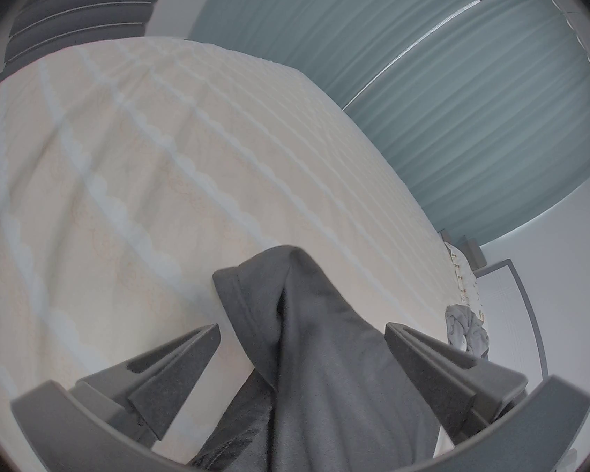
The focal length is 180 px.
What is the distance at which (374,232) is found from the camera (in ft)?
1.046

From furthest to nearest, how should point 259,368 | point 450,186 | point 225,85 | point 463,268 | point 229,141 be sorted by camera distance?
point 450,186 > point 463,268 > point 225,85 > point 229,141 > point 259,368

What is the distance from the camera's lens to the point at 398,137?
1.056 m

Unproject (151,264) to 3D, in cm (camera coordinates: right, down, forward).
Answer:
(-9.3, 1.8, 9.8)

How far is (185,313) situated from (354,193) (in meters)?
0.339

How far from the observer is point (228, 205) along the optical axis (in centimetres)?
15.5

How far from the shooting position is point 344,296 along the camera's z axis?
19.4cm

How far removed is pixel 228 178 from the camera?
0.554 ft

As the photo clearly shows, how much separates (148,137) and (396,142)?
140.4 centimetres

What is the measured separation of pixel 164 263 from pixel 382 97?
1422 millimetres

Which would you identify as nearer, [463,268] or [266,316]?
[266,316]

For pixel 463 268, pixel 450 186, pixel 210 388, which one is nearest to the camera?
pixel 210 388

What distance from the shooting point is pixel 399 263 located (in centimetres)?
33.8

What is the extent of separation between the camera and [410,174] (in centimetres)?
117.1

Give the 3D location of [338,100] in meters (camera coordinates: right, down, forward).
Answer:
(0.296, -0.940, 1.055)

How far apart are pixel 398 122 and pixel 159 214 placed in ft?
4.639

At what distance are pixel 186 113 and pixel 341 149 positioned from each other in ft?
1.226

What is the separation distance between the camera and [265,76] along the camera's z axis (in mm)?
404

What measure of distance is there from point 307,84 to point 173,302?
0.959m

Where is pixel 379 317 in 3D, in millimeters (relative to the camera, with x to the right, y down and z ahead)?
(114, 110, 217)

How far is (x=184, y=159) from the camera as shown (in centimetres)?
14.6

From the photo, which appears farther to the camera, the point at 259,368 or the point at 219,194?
the point at 219,194

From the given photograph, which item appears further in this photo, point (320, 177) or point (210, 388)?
point (320, 177)
